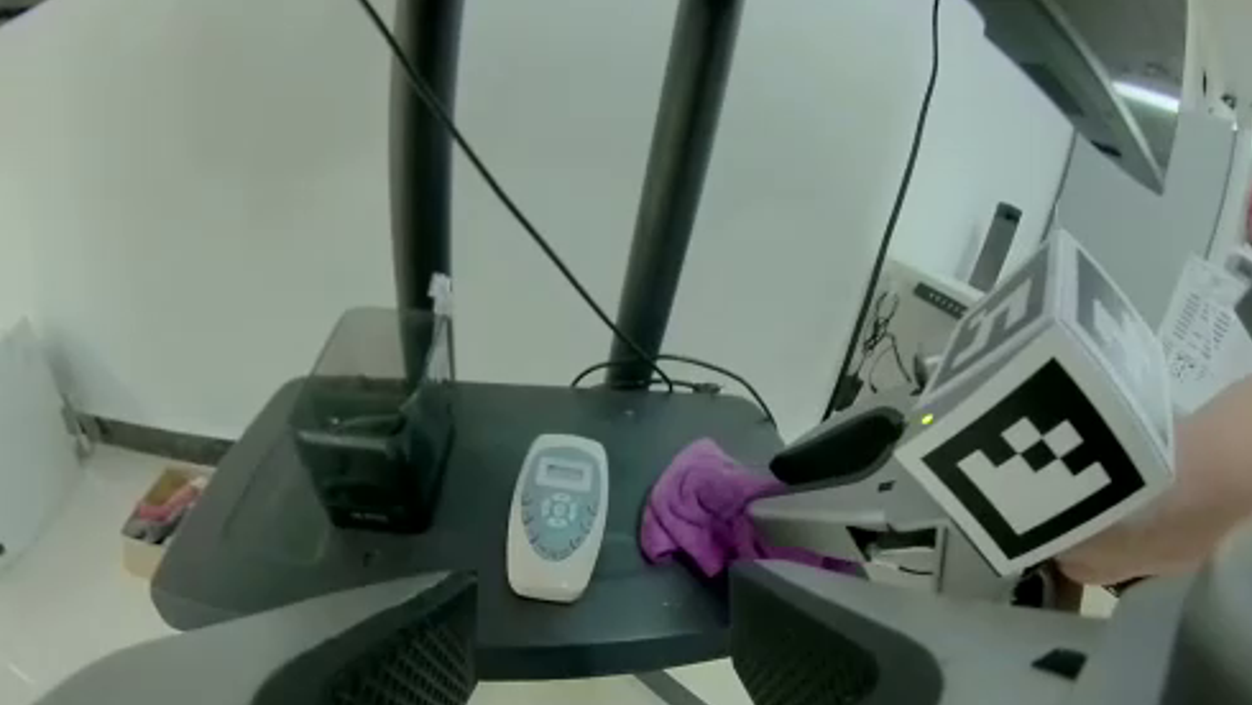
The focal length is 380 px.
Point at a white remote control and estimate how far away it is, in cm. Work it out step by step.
Location: (555, 514)
Endpoints: (513, 510), (603, 525)
Size in the image = √((603 - 513)² + (525 - 510)²) = 91 px
Real size ≈ 5.5 cm
Distance = focal length · real size / size in the image = 380 · 5.5 / 91 = 23.0 cm
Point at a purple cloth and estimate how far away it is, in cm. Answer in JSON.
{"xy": [693, 504], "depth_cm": 23.4}
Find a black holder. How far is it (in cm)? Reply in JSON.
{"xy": [369, 453], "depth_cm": 18.1}
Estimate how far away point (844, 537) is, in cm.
16.6
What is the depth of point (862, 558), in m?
0.162
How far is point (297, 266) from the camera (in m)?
0.620
